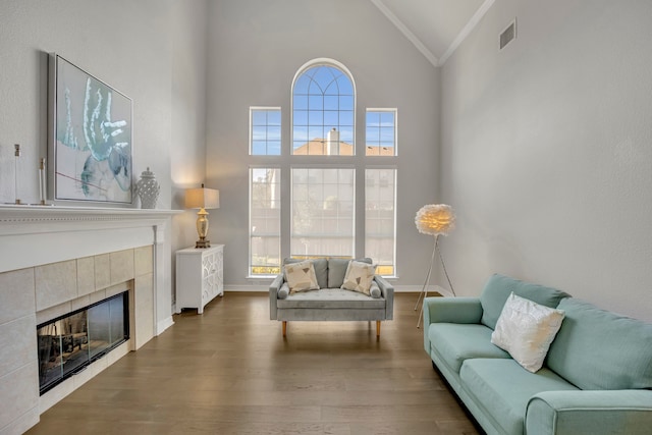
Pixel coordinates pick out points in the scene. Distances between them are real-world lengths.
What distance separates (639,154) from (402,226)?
365 centimetres

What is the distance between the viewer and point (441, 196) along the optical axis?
5.48m

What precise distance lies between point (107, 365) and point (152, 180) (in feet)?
6.05

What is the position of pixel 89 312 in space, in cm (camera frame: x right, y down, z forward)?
(-210, 84, 277)

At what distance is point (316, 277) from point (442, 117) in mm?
3603

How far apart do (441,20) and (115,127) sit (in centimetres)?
456

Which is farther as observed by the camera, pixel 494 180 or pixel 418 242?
pixel 418 242

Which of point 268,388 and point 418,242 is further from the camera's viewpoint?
point 418,242

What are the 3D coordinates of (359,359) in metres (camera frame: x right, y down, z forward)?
(0.33, 1.40, 3.09)

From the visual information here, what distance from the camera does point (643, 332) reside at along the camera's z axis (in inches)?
63.4

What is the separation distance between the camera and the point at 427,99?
5.52 metres

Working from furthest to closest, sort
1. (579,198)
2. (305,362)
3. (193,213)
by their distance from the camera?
(193,213), (305,362), (579,198)

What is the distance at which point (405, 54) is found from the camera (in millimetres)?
5480

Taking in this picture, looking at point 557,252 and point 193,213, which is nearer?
point 557,252

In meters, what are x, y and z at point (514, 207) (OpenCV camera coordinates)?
(2.02, -0.11, 3.33)

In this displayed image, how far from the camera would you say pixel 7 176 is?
6.69 feet

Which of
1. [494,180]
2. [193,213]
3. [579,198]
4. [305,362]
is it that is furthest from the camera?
[193,213]

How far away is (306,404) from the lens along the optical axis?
2.35 metres

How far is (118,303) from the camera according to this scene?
10.3 feet

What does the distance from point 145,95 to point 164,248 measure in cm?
182

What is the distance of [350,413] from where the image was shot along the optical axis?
2.26 metres

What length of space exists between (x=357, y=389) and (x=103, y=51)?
12.5ft

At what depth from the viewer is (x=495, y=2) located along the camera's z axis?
3680 millimetres
